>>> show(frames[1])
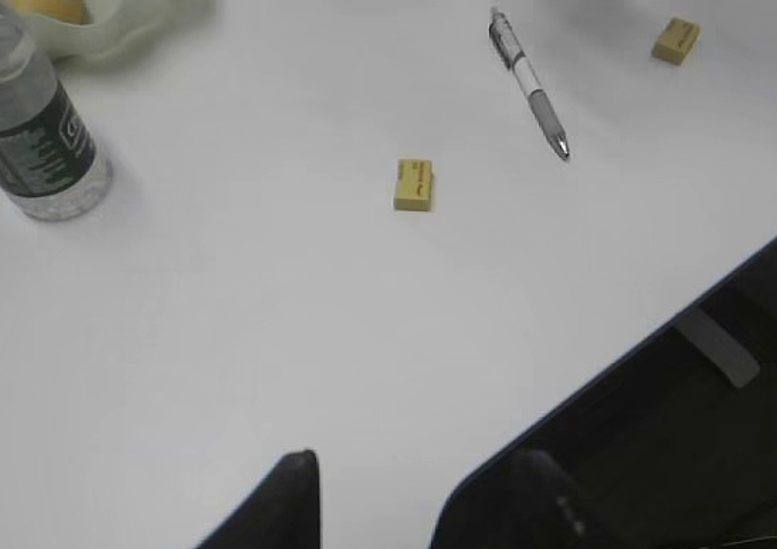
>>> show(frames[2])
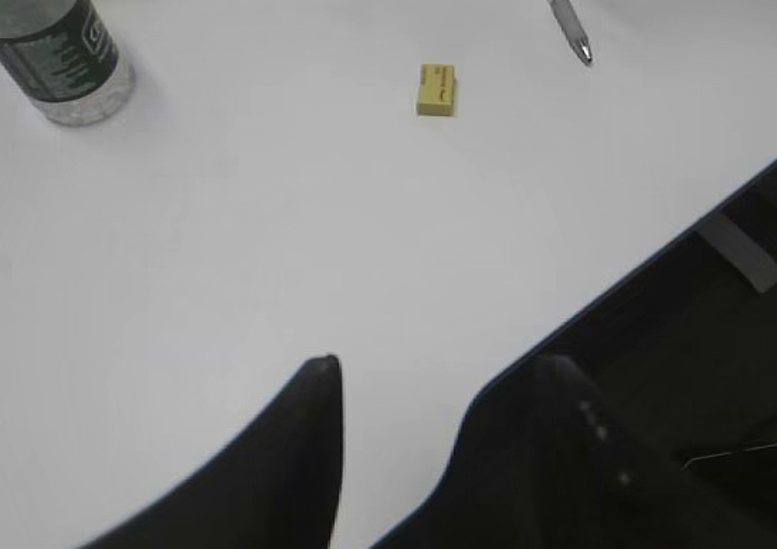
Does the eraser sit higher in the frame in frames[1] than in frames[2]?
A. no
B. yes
A. no
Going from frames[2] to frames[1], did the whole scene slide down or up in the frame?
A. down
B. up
A. down
